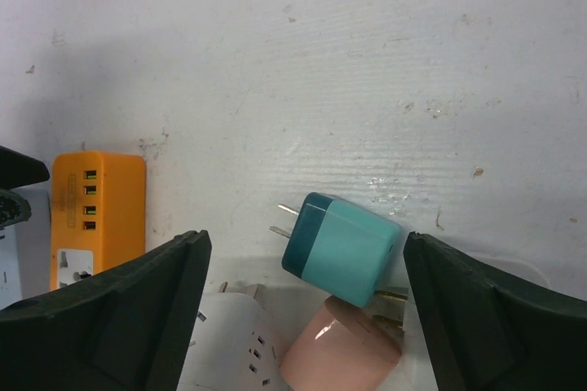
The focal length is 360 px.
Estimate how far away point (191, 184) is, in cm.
22.5
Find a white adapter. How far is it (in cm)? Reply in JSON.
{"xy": [236, 352], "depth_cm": 14.9}
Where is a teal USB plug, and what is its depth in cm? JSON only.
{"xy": [343, 239], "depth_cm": 15.8}
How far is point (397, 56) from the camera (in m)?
0.179
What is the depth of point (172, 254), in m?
0.112
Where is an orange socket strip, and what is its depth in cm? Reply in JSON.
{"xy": [99, 178], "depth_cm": 21.2}
